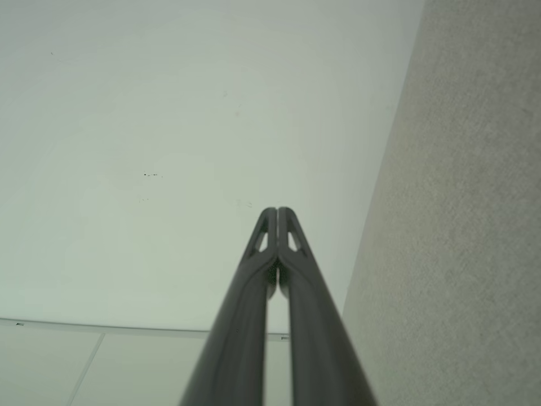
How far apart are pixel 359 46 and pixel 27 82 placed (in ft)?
2.176

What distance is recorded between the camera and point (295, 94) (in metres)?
0.563

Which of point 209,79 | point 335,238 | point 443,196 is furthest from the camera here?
point 335,238

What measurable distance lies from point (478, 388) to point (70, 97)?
0.763 meters

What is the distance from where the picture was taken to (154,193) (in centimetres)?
69.0

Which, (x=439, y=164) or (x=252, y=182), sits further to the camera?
(x=252, y=182)

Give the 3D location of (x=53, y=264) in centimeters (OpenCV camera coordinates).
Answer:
(-64.3, 18.1, 81.4)

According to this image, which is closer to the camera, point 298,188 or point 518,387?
point 518,387

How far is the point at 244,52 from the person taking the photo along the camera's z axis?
52.0 centimetres

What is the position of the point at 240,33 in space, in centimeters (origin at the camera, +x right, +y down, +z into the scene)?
(-5.5, -31.5, 50.3)

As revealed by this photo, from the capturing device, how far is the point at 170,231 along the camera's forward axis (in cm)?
75.4

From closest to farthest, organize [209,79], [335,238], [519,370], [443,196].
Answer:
[519,370], [443,196], [209,79], [335,238]

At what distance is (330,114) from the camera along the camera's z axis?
582mm

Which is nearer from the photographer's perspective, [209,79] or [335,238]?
[209,79]

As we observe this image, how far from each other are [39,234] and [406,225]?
3.000 feet

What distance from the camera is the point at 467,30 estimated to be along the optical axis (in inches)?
8.14

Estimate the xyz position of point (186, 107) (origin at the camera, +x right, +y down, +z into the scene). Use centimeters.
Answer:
(-17.6, -20.2, 58.0)

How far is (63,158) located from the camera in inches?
25.18

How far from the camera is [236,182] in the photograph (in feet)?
2.222

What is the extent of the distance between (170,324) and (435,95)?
1.038 m

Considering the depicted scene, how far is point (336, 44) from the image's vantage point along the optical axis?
50.7 centimetres

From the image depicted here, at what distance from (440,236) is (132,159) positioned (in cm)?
63.4

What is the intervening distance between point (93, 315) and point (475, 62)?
1.175 metres
